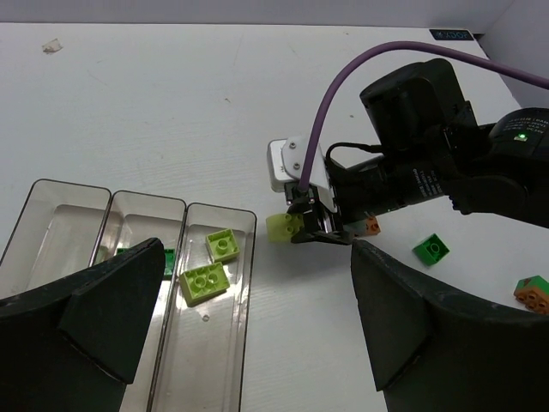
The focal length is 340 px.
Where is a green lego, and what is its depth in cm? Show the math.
Pixel: (204, 282)
Opposite edges: (182, 291), (226, 275)
Apparent size = √((226 - 182)² + (291 - 275)²) = 47 px
Real size ≈ 5.2 cm
Distance = focal length · real size / apparent size = 340 · 5.2 / 47 = 37.6 cm
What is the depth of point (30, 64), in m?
0.469
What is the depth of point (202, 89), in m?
0.515
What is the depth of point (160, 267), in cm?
14.5
